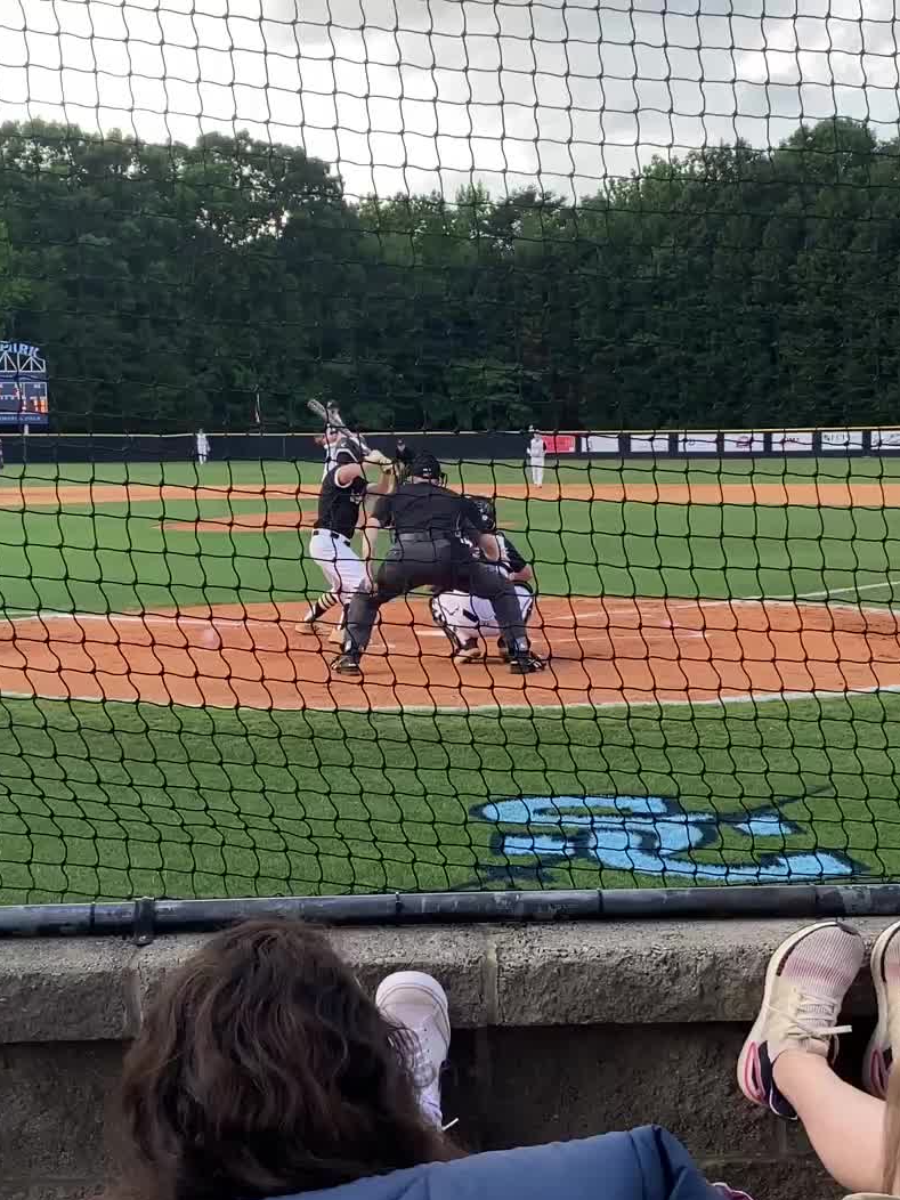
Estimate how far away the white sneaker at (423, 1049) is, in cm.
316.4
